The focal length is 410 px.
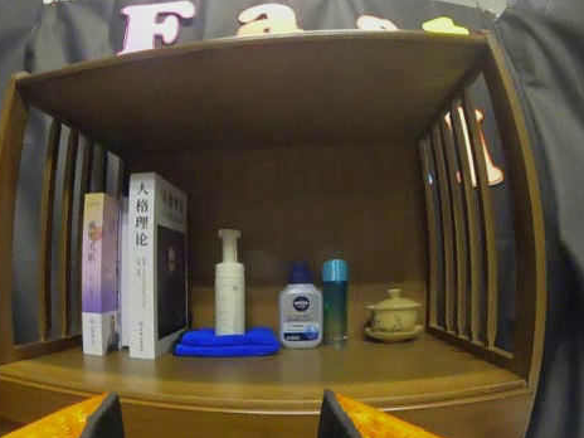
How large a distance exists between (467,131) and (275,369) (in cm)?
41.9

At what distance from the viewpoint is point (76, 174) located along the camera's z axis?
55.5 cm

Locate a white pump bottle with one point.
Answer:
(232, 283)

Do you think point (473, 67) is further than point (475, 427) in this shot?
Yes

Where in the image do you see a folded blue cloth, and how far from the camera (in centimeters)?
(228,342), 49.7 centimeters

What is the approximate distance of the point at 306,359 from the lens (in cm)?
47.9

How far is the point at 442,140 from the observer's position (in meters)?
0.59

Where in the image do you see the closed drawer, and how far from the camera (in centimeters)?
(183, 437), 29.8 centimeters

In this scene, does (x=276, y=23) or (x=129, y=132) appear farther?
(x=276, y=23)

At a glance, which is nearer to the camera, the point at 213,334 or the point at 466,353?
the point at 466,353

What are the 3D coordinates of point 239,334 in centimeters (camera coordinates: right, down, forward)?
(-6.5, 17.0, 50.8)

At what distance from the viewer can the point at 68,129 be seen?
536 millimetres

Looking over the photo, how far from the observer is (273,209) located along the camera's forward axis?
0.70 m

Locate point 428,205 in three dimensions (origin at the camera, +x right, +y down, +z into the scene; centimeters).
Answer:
(22.9, -2.7, 66.4)

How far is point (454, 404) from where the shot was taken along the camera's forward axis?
0.982 feet

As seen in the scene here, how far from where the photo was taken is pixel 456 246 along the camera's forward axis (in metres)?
0.54

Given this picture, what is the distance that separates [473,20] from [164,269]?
2.00 metres

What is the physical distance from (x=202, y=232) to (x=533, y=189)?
52.8 centimetres

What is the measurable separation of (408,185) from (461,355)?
35.7 cm

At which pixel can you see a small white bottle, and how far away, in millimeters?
(301, 307), 559 millimeters

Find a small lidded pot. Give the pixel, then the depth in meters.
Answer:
(395, 314), 0.564 meters

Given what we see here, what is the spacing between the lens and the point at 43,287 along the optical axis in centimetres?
43.3
